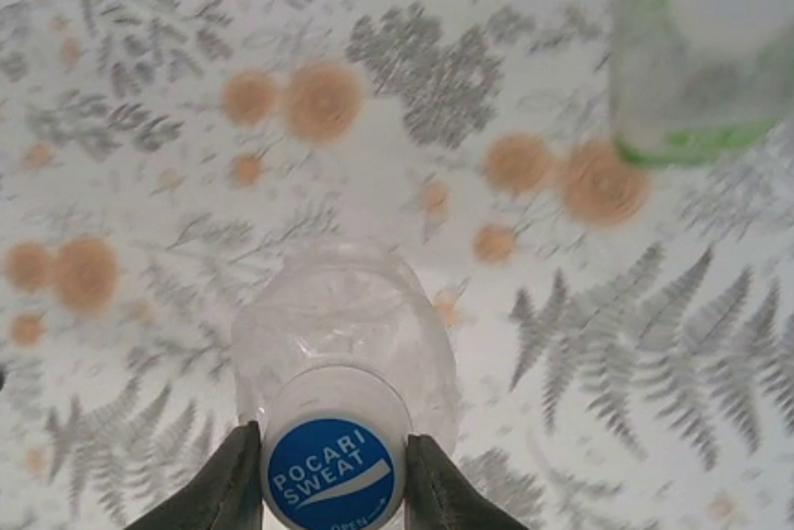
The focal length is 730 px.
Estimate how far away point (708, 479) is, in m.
0.332
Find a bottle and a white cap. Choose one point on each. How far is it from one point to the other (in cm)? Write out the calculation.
Bottle: at (340, 346), depth ≈ 20.0 cm
White cap: at (336, 427), depth ≈ 13.5 cm
Gap in the image plane ≈ 1.6 cm
Depth gap = 20.0 - 13.5 = 6.5 cm
Total distance = √(gap in the image plane² + depth gap²) = √(1.6² + 6.5²) = 6.7 cm
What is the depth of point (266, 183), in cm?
39.0
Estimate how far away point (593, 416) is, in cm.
34.6
